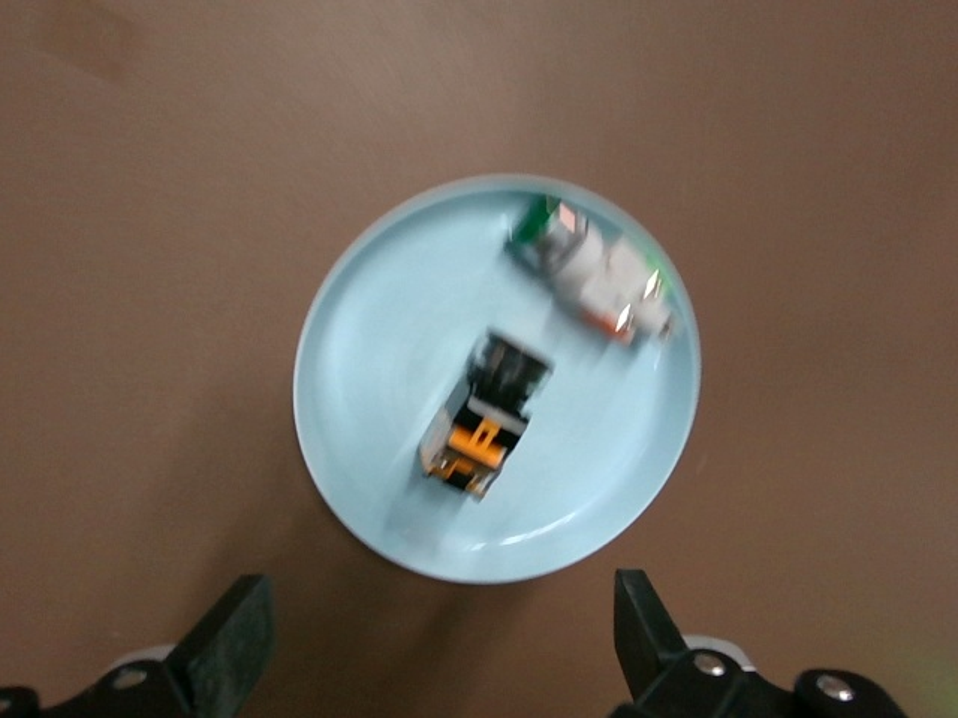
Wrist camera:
For the next grasp on the light blue plate at column 400, row 310, shift left or shift right?
Left.
How far ahead along the tool axis is the light blue plate at column 400, row 310 from the TCP? Roughly is fine.
4 in.
Please report the up or down distance, in the wrist camera image, between the gripper's pointing line and the light blue plate at column 400, row 310. Roughly is fine.
Up 3 in.
